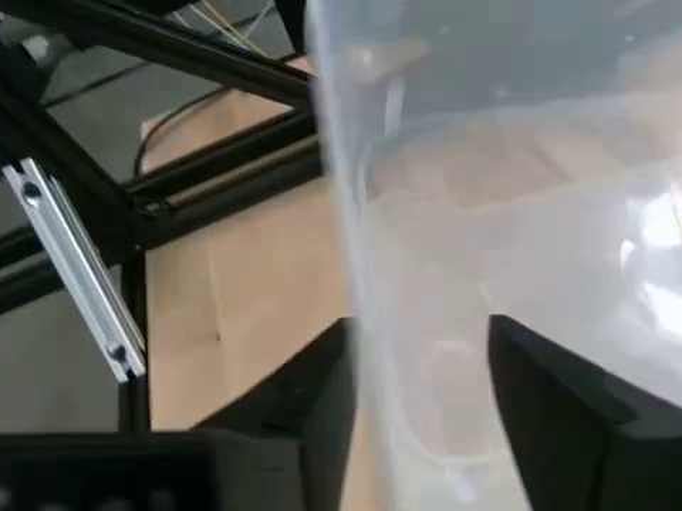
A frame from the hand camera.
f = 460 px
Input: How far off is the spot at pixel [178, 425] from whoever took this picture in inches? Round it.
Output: Relative to the camera, the spot at pixel [178, 425] sits at a depth of 11 inches.
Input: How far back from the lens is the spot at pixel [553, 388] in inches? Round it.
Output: The distance between the camera and the spot at pixel [553, 388] comes out to 3 inches.
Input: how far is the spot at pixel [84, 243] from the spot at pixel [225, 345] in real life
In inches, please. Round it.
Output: Taking depth into account, the spot at pixel [225, 345] and the spot at pixel [84, 243] are 5 inches apart.
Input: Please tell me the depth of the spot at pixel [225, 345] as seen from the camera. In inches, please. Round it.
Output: The spot at pixel [225, 345] appears at a camera distance of 12 inches.
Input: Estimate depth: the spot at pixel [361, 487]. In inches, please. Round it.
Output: The spot at pixel [361, 487] appears at a camera distance of 9 inches.
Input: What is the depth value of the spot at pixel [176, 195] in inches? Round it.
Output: From where the picture was taken, the spot at pixel [176, 195] is about 15 inches away.
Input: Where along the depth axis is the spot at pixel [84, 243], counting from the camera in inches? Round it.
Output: The spot at pixel [84, 243] lies at roughly 12 inches from the camera.
